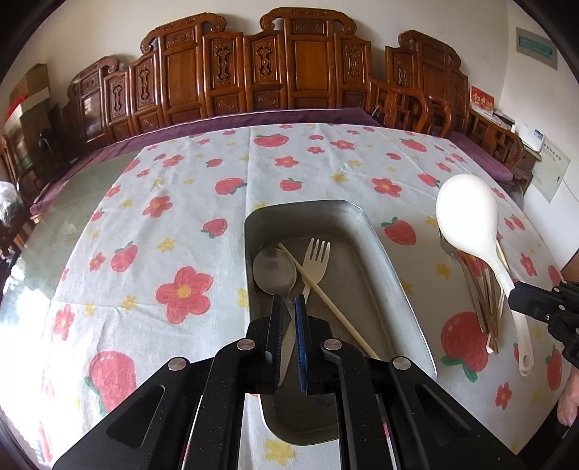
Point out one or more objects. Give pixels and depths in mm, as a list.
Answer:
- large white serving spoon [466, 220]: 112 mm
- cream chopstick [325, 300]: 205 mm
- metal tray [383, 260]: 186 mm
- cream plastic fork [316, 261]: 229 mm
- steel spoon [274, 271]: 211 mm

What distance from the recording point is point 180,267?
0.239 meters

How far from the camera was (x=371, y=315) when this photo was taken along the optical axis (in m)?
0.201

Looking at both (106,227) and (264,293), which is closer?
(264,293)

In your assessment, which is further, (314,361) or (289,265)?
(289,265)

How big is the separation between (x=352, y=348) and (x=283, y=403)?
11.8 centimetres

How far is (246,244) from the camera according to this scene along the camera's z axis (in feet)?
0.643

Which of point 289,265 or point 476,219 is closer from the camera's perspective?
point 476,219

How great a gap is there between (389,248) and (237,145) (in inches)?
15.17

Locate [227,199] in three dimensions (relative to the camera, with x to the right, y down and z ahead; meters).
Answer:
(-0.093, -0.070, 0.321)

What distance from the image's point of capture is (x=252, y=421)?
0.453 ft

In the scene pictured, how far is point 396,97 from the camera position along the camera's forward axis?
73.5cm

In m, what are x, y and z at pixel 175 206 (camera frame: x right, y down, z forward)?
(-0.179, -0.062, 0.315)

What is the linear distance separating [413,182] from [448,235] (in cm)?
28.0

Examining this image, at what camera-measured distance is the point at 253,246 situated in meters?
0.222

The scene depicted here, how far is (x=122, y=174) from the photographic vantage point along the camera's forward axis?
0.414 metres

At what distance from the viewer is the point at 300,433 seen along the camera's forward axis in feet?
0.426

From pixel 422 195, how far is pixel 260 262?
0.306 meters
